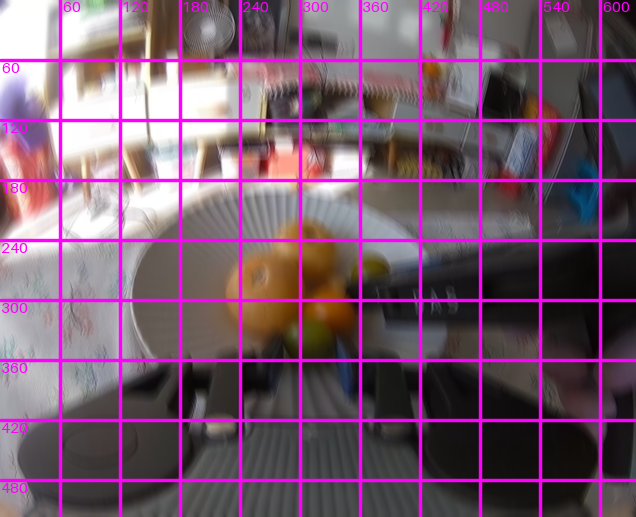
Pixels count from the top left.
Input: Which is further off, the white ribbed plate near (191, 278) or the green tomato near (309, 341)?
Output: white ribbed plate
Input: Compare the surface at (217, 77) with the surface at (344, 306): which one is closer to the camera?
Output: surface at (344, 306)
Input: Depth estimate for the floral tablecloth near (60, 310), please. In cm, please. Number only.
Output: 16.8
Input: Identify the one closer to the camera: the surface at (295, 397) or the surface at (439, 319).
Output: surface at (439, 319)
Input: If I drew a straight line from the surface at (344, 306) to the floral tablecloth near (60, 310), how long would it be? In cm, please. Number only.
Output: 21.4
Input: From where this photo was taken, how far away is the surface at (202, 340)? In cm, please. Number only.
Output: 15.8
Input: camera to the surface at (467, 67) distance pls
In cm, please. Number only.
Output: 106.4
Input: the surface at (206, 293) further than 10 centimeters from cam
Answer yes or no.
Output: yes
